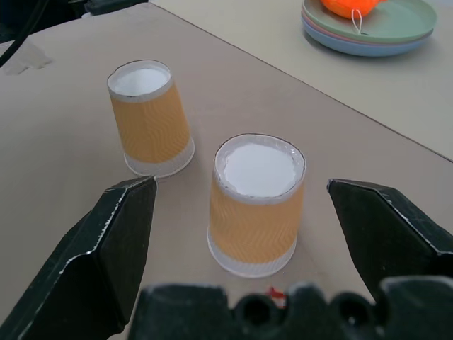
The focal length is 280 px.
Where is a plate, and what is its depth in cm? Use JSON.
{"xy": [397, 20], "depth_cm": 42.9}
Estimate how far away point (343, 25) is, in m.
0.425
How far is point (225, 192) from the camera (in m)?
0.155
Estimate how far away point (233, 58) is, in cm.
40.9
